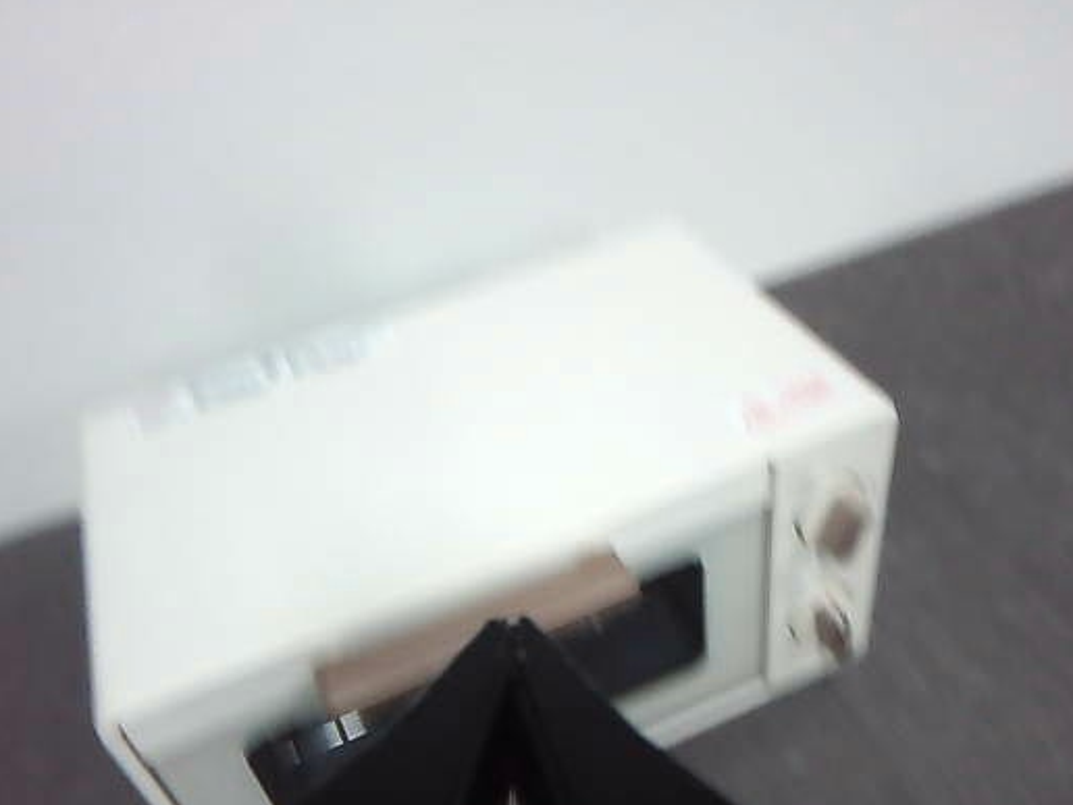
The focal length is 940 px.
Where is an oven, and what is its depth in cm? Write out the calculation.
Location: (475, 523)
Edge pixels: (93, 671), (895, 408)
Size in pixels = √((895 − 93)² + (671 − 408)²) = 844 px
Actual size ≈ 35.4 cm
Depth = focal length × actual size / size in pixels = 940 × 35.4 / 844 = 39.4 cm
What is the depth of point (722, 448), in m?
0.413
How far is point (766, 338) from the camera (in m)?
0.460
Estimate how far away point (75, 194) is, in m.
0.644
